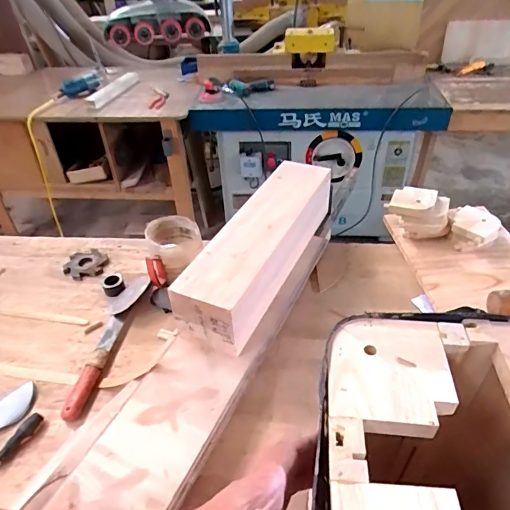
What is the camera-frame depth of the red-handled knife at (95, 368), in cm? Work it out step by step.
Edges: (120, 316), (65, 421)
Real size across the view ≈ 22.4 cm
Apparent size = √((120 - 65)² + (421 - 316)²) = 119 px
Focal length ≈ 420 px
Distance = focal length × real size / apparent size = 420 × 22.4 / 119 = 79.1 cm
